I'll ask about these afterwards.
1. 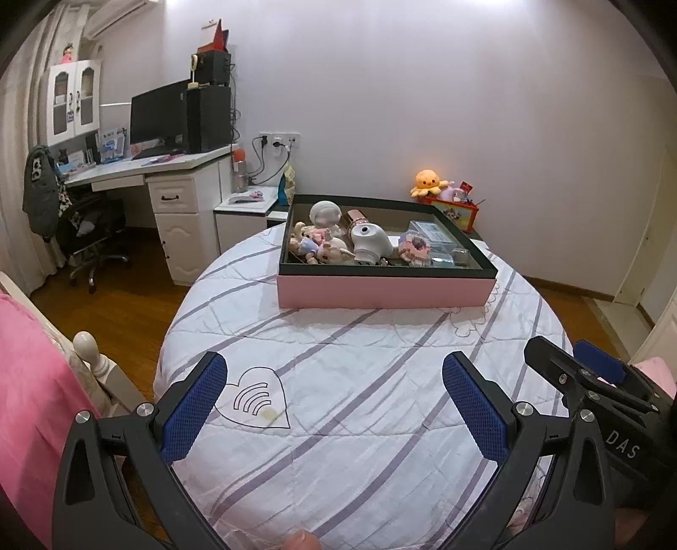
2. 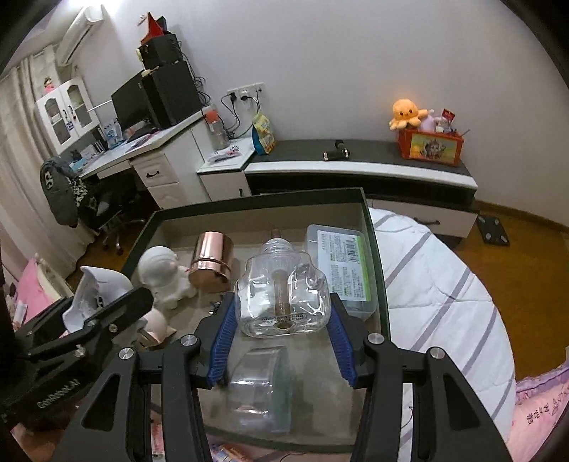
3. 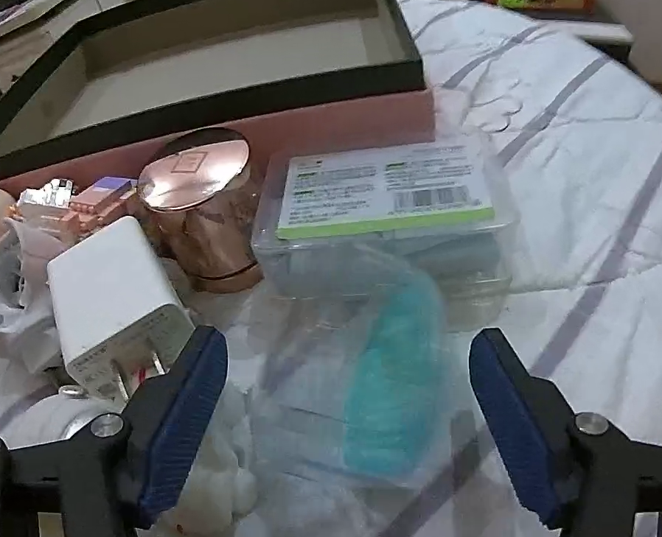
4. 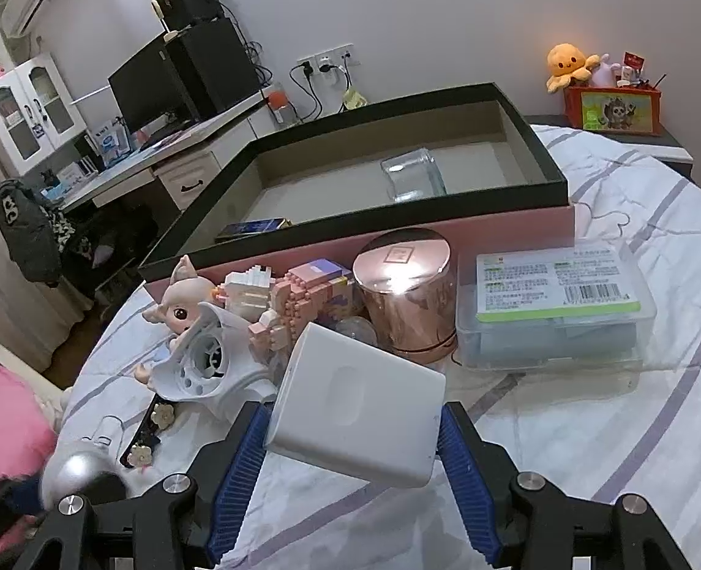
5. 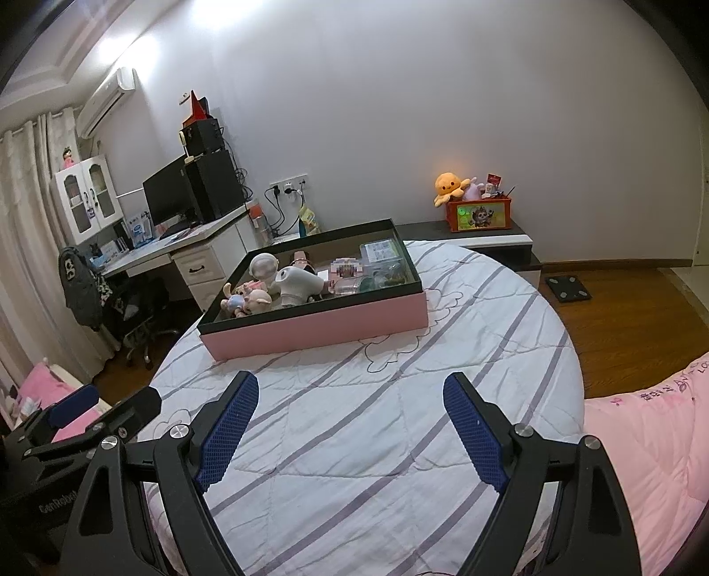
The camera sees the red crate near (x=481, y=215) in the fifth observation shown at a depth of 117 centimeters.
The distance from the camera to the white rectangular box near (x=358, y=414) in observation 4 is 10 centimeters.
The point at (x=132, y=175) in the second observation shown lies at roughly 163 centimeters from the camera.
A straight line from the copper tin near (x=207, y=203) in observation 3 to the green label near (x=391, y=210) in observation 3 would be 6 centimeters long.
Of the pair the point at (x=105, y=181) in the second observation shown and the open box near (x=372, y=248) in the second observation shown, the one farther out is the point at (x=105, y=181) in the second observation shown.
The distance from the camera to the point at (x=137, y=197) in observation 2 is 161 centimeters.
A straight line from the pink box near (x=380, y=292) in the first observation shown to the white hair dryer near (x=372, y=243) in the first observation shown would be 8 centimeters long.
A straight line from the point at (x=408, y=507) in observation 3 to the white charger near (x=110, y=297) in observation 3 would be 10 centimeters long.
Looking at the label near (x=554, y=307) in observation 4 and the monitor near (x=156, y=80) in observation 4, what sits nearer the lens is the label.
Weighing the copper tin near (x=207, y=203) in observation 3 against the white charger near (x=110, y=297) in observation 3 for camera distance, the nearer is the white charger.
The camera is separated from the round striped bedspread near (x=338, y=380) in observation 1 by 22 centimeters.
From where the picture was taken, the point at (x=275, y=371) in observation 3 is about 15 centimeters away.
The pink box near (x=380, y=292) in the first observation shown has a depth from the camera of 29 centimeters.
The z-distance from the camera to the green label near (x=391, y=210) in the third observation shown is 15 centimeters.
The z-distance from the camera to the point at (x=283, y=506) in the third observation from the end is 12 centimeters.
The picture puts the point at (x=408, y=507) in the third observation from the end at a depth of 11 centimeters.
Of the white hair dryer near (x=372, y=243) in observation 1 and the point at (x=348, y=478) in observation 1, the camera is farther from the white hair dryer near (x=372, y=243) in observation 1.
